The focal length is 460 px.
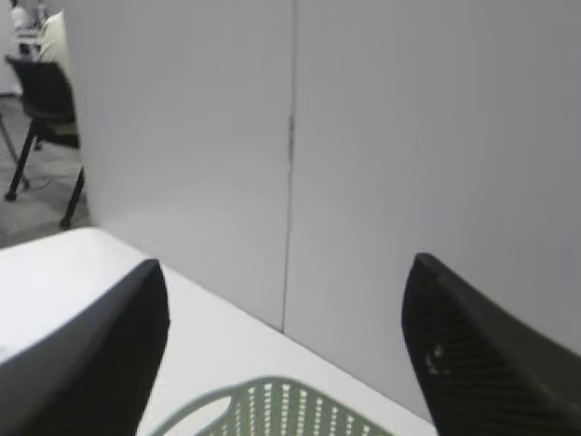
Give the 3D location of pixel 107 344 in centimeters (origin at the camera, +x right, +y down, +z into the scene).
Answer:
(-3.4, 2.3, 8.6)

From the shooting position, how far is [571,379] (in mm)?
68

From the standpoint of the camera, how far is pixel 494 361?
0.077 meters

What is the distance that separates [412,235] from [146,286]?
0.325m

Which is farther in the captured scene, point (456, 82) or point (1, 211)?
point (1, 211)

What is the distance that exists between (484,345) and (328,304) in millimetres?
415

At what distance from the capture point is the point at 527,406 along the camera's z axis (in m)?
0.067

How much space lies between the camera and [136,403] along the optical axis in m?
0.101

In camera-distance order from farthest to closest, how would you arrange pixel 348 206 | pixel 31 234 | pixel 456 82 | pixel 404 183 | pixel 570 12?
pixel 31 234
pixel 348 206
pixel 404 183
pixel 456 82
pixel 570 12

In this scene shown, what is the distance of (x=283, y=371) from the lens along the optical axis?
0.492 meters

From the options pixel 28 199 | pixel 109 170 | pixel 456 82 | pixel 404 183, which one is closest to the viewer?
pixel 456 82

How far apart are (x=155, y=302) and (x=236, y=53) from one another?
0.422 m

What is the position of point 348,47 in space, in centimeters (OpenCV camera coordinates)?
(5.0, -14.7, 38.8)

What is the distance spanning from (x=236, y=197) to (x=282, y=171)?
0.088m

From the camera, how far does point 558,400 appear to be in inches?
2.47

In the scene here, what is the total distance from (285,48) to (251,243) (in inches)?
8.95

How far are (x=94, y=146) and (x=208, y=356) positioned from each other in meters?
0.442

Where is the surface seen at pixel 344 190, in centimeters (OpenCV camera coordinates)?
(5.2, -2.6, 43.5)

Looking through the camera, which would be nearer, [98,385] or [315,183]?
[98,385]

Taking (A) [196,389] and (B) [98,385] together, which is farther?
(A) [196,389]

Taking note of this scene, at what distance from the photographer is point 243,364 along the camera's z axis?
0.498 meters

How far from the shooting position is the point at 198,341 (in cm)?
53.0

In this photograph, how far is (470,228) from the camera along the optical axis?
0.357 m
